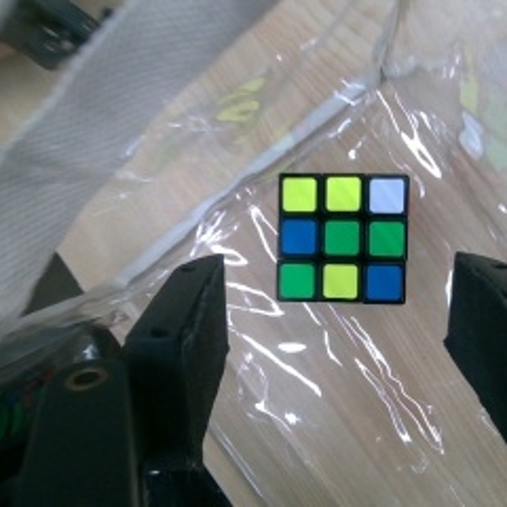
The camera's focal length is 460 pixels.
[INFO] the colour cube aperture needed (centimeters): 5
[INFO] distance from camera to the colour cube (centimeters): 20
